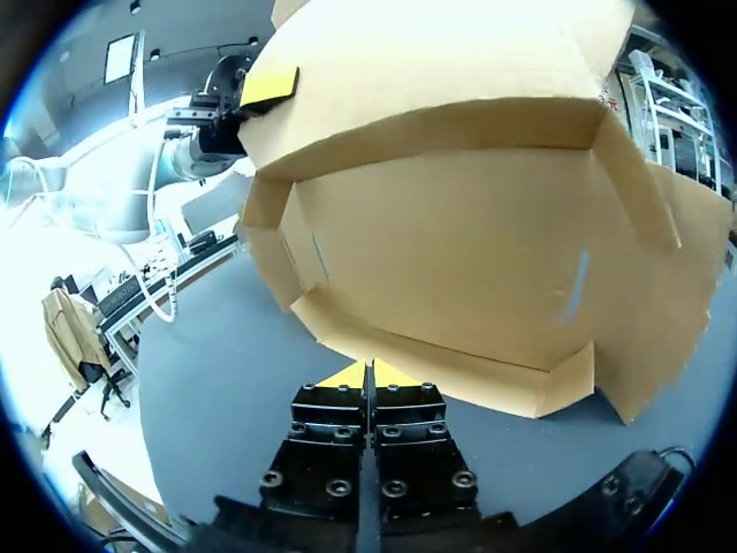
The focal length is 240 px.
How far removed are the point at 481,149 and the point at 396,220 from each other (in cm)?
6.8

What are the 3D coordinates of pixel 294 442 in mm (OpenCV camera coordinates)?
(-25, 54, 63)

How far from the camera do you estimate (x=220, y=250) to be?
1140 mm

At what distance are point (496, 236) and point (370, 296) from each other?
11.7cm

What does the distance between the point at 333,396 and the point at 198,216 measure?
3095mm

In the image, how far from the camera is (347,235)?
18.0cm

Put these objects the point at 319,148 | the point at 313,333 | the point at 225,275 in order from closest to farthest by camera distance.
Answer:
the point at 319,148, the point at 313,333, the point at 225,275

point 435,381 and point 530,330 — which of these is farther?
point 435,381

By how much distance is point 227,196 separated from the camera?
254.9cm

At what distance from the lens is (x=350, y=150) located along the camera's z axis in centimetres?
11.7

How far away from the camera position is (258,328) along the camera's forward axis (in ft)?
0.855

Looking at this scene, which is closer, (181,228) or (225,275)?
(225,275)

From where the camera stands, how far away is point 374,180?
141 millimetres

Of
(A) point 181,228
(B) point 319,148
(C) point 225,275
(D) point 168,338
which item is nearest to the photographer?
(B) point 319,148

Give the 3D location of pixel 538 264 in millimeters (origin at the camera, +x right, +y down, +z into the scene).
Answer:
(84, -6, 101)

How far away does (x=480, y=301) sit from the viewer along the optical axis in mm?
134

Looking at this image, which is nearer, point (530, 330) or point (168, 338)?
point (530, 330)

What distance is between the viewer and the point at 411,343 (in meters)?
0.189

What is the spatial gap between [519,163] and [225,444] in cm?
25.3

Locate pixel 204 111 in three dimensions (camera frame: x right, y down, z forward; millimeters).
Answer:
(-139, -137, 129)

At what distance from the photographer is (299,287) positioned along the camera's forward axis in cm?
25.5

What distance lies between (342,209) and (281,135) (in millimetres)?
69

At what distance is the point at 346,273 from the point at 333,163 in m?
0.095
